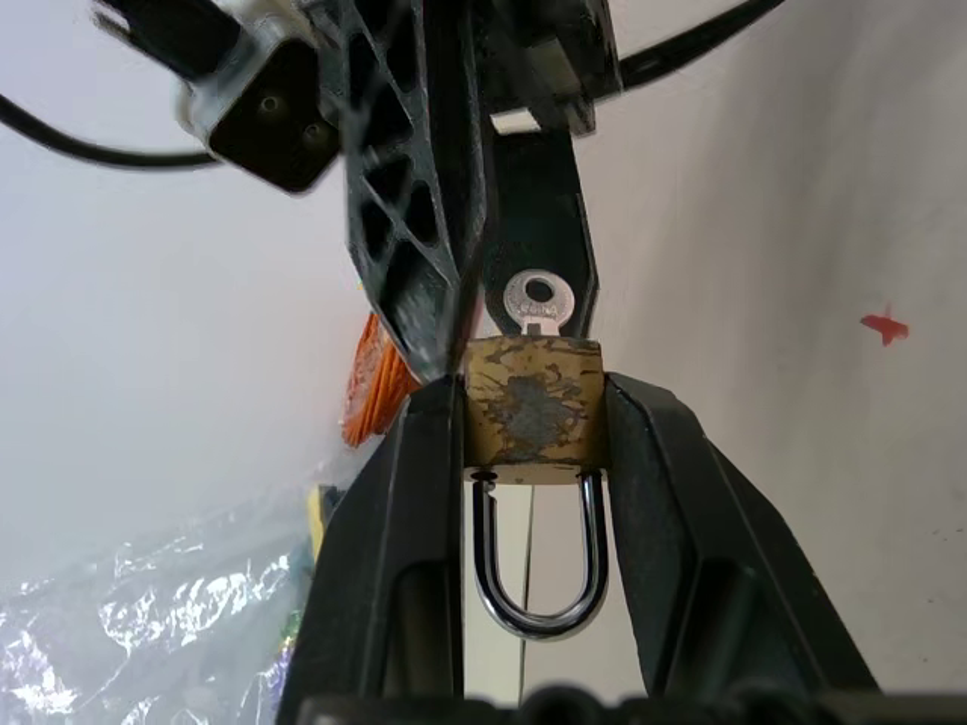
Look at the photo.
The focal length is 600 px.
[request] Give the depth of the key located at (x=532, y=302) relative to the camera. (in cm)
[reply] 11.6
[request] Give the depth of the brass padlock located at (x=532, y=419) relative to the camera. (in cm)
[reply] 9.1
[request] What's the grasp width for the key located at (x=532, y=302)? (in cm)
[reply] 1.4
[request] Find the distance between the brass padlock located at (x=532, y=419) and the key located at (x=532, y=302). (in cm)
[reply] 3.3
